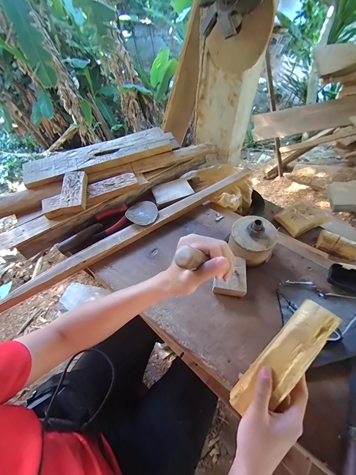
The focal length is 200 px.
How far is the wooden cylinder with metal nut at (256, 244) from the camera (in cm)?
48.2
